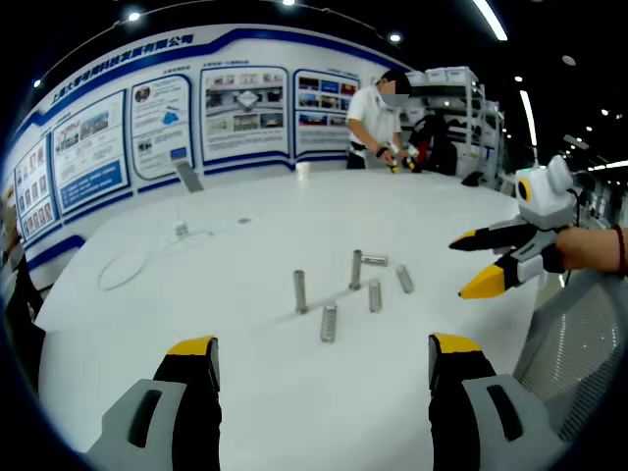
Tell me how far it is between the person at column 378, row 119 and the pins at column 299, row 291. Approximately 1534 millimetres
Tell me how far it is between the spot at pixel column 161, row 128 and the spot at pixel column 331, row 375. Approximately 2307 millimetres
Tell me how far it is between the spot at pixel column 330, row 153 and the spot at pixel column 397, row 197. Approximately 2020 millimetres
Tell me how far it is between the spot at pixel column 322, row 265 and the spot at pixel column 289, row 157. Approximately 2186 millimetres
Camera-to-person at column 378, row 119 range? Approximately 1326 millimetres
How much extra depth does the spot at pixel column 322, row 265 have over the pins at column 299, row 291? Approximately 112 millimetres
